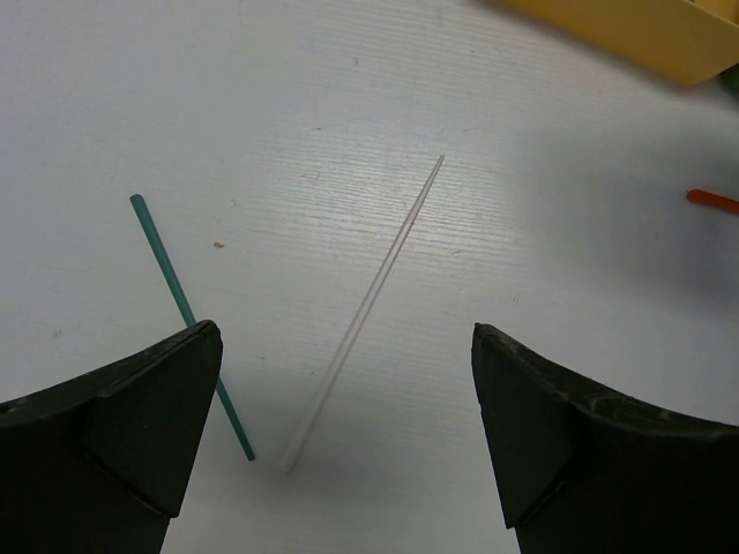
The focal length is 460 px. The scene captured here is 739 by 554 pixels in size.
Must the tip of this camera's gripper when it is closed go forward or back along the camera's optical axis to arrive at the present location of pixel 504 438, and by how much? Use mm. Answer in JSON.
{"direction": "back", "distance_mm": 34}

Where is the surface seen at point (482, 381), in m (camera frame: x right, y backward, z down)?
(0.037, -0.138, 0.030)

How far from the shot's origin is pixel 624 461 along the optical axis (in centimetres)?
6.2

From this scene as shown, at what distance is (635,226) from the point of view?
0.30 meters

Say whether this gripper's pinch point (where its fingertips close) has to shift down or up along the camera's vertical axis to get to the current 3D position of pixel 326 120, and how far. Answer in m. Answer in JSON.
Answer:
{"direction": "up", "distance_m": 0.124}

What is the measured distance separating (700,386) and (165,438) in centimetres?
33.8

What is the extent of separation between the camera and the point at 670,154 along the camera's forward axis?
1.001 ft

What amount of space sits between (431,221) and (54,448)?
0.845 ft

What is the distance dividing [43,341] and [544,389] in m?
0.32

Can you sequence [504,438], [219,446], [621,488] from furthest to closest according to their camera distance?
[219,446] → [504,438] → [621,488]

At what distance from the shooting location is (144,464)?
0.325 ft

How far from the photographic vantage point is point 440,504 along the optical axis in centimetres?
29.7

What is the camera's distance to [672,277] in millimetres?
303

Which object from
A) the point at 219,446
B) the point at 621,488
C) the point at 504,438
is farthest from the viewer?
the point at 219,446

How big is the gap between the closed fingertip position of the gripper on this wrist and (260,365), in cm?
16.3

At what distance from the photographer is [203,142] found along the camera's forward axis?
0.982 ft

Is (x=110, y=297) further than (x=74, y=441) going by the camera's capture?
Yes

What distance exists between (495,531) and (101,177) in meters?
0.35

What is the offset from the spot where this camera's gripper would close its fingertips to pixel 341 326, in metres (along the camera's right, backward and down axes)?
(-0.008, -0.148, 0.013)

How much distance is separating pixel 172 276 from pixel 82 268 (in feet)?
0.20

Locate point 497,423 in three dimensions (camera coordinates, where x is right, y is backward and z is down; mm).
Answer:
(36, -121, 38)

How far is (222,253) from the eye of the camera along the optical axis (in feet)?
0.98

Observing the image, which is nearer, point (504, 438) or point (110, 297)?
point (504, 438)

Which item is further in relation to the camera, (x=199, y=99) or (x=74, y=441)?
(x=199, y=99)

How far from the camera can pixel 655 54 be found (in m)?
0.29

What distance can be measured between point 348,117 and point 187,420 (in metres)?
0.23

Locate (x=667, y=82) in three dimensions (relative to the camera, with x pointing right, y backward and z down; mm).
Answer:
(210, -306, -136)
